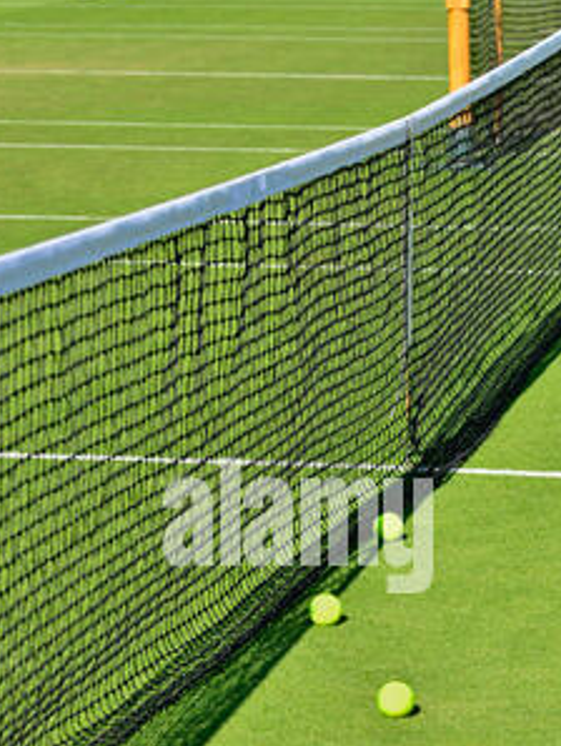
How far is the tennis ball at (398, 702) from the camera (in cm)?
673.8
